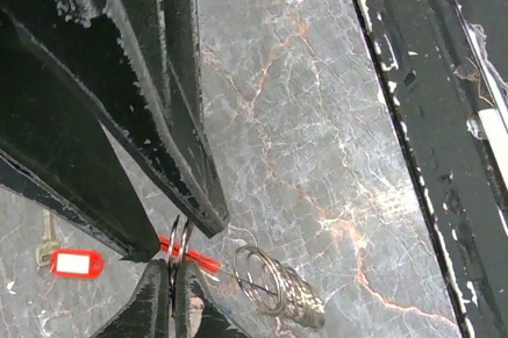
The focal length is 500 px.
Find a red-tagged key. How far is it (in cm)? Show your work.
Pixel: (78, 263)
Edges: (51, 263), (104, 263)
Span in the image = 104 - 51 = 53 px
Physical span: about 4.6 cm
Depth = focal length * physical span / span in the image = 500 * 4.6 / 53 = 43.4 cm
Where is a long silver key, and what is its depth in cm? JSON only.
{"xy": [50, 245], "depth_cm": 42.9}
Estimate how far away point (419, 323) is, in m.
0.32
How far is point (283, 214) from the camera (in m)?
0.37
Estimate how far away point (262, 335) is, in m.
0.35
